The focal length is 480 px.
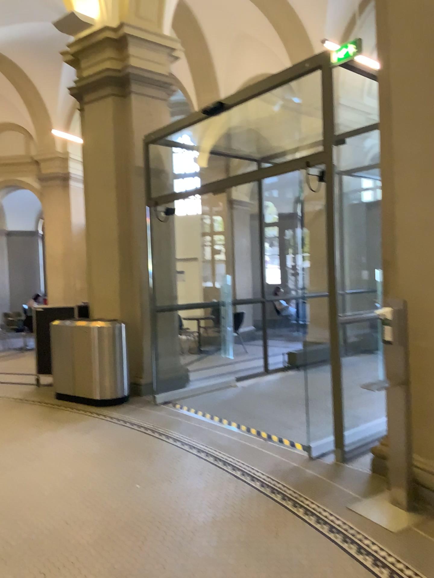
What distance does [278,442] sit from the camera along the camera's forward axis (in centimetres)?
444

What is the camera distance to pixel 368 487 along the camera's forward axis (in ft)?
11.2

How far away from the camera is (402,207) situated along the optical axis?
328 centimetres

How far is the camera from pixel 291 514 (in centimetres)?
308

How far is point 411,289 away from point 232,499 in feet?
6.21

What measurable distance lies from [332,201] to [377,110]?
731 mm

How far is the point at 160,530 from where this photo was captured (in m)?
2.94

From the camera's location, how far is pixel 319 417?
16.4 ft

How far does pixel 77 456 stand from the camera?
4207mm

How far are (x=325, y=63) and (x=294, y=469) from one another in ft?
10.6

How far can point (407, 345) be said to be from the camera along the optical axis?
10.0ft

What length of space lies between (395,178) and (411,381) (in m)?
1.37

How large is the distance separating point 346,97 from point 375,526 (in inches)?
122

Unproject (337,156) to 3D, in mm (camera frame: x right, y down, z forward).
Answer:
(954, -1003, 3803)

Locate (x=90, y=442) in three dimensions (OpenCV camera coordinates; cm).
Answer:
(-118, 151, 453)

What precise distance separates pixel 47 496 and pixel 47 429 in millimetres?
1525

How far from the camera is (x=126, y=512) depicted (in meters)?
3.19

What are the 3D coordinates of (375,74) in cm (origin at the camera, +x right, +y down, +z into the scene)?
(122, -160, 370)
